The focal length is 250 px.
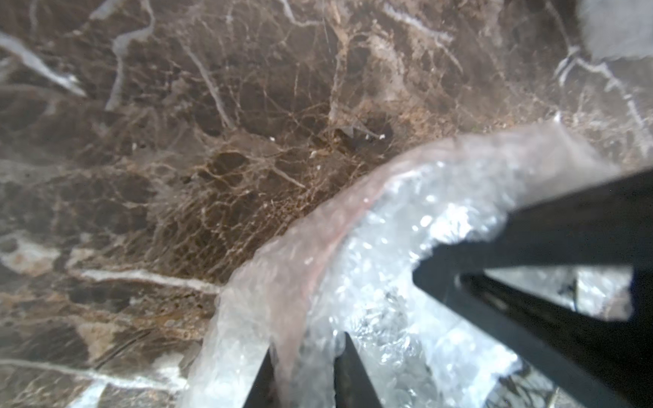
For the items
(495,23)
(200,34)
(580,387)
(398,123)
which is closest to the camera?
(580,387)

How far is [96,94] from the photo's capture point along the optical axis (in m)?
0.083

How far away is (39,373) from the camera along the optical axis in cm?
8.3

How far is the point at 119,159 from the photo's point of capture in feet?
0.288

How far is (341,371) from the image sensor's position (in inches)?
2.86

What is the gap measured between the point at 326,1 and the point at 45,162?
125mm

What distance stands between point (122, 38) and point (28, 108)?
0.037m

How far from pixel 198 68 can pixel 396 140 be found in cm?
9.9

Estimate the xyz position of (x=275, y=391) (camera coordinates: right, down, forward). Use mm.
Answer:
(-14, 47, 67)

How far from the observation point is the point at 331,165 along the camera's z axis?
0.124m

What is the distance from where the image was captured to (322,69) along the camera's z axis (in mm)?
118

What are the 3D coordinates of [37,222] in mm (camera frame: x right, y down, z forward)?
(-99, 6, 79)

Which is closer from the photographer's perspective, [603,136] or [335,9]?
[335,9]

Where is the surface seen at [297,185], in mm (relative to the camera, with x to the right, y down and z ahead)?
(-14, -8, 118)

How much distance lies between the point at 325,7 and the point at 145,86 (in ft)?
0.273

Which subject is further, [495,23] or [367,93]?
[495,23]

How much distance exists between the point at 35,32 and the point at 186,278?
0.092 metres

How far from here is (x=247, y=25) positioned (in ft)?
0.334

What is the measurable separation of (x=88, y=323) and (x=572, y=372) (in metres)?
0.154

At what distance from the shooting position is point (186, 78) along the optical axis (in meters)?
0.094

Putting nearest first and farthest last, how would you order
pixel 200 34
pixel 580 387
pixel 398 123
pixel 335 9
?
pixel 580 387, pixel 200 34, pixel 335 9, pixel 398 123

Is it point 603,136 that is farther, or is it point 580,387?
point 603,136

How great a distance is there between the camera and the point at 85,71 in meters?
0.081
